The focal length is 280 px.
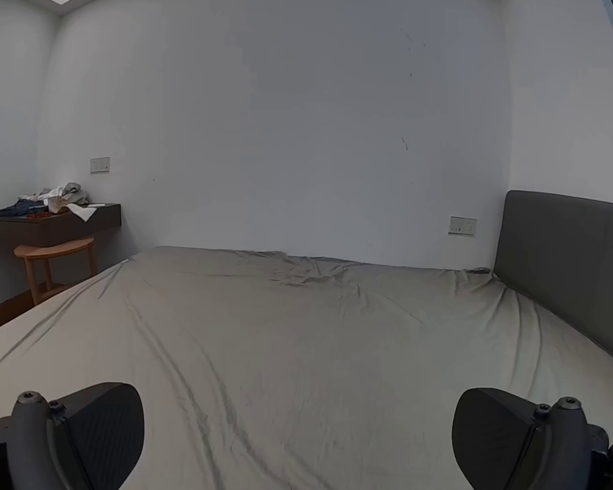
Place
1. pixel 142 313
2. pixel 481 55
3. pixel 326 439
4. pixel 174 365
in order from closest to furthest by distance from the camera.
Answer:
pixel 326 439 < pixel 174 365 < pixel 142 313 < pixel 481 55

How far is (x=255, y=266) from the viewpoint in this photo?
1.28 meters

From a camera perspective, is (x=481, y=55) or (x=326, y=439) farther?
(x=481, y=55)

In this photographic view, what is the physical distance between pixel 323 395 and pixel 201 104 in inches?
59.02

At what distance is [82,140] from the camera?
1.39 m

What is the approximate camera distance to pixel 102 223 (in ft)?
4.27

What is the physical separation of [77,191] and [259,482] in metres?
1.91

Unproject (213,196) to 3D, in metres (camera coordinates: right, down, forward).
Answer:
(-0.507, -0.267, 1.448)

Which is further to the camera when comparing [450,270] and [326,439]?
[450,270]

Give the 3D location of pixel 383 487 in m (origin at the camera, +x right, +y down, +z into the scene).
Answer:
(0.116, 0.361, 0.295)

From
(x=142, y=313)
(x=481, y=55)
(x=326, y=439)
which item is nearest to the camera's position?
(x=326, y=439)

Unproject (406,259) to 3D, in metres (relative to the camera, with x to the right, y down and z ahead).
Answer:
(0.557, 0.078, 1.469)

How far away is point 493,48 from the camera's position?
3.773 ft

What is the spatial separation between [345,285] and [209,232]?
835 mm

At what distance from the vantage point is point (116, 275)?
98.7 cm

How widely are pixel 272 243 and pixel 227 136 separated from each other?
0.63 m

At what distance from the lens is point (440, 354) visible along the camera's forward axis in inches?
25.93

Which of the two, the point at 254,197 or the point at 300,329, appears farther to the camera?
the point at 254,197

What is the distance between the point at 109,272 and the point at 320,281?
3.074 feet

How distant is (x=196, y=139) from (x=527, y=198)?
178.8 centimetres

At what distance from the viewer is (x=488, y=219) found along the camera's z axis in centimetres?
138.5

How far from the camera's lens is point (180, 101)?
1.33 meters

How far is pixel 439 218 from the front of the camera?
4.619ft
